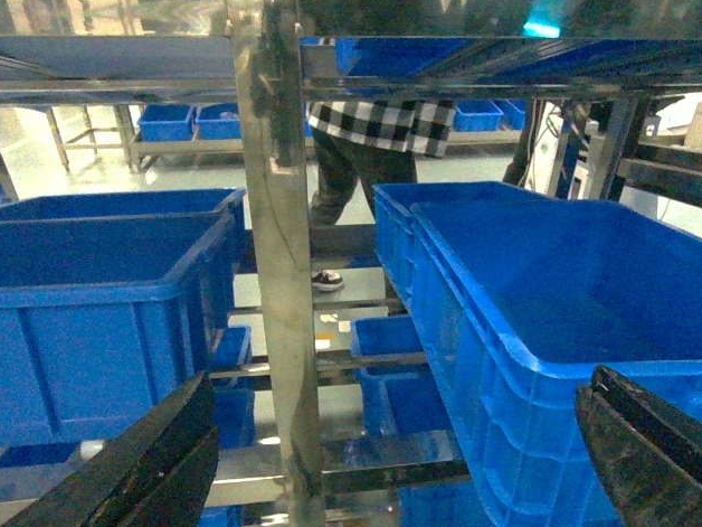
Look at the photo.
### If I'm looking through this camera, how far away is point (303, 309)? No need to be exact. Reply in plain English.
33 cm or so.

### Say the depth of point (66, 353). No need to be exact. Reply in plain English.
It's about 43 cm away.

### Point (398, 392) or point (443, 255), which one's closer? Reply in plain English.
It's point (443, 255).

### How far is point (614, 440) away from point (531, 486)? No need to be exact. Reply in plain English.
29 cm or so.

